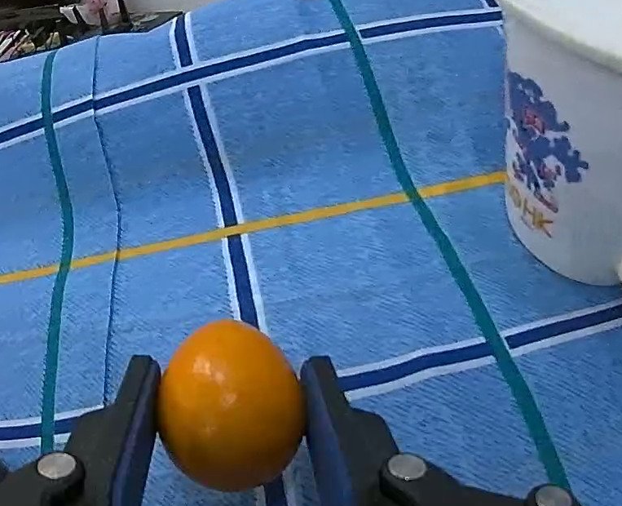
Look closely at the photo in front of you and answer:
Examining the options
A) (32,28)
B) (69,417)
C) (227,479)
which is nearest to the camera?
(227,479)

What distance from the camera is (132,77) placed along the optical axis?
21.4 centimetres

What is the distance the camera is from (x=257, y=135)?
0.216 m

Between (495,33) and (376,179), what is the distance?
0.318ft

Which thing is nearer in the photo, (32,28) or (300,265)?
(300,265)

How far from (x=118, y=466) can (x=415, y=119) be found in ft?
0.615

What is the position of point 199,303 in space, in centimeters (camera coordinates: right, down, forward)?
(-4.1, 1.9, 18.0)

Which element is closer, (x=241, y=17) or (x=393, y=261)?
(x=393, y=261)

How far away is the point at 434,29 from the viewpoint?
0.215 m

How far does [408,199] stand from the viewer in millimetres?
205

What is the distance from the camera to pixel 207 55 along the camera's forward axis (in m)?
0.214

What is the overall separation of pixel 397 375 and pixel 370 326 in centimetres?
2.1

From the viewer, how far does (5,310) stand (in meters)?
0.186

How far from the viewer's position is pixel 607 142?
0.121 meters

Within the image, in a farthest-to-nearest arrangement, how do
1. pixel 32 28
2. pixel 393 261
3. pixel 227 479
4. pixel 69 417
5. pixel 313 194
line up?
pixel 32 28
pixel 313 194
pixel 393 261
pixel 69 417
pixel 227 479

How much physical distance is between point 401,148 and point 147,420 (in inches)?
6.40

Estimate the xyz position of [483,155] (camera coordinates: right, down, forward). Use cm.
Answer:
(7.9, -4.3, 21.5)

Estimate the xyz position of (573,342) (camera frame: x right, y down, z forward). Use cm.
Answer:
(8.8, 2.9, 14.8)

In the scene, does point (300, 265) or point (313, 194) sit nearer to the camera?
point (300, 265)

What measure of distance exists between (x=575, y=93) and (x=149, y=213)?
0.177 metres

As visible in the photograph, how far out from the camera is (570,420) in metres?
0.129

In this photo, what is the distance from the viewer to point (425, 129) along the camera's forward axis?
0.710 ft

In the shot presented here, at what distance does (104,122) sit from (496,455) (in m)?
0.208
